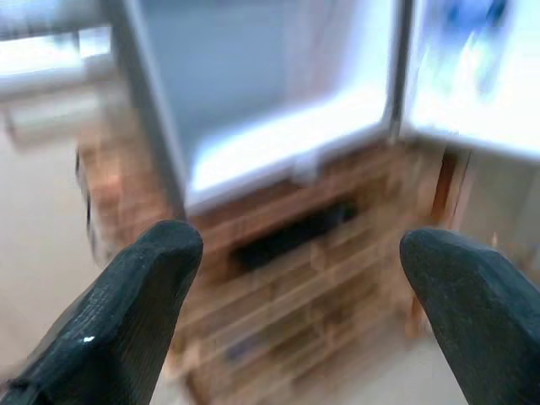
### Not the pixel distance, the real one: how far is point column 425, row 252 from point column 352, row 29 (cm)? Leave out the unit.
51.9

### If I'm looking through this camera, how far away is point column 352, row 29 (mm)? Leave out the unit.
522

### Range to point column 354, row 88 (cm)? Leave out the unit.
55.7

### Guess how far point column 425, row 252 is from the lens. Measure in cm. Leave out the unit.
9.1

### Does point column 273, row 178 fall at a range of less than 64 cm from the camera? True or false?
True

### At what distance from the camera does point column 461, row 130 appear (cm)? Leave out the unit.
41.0

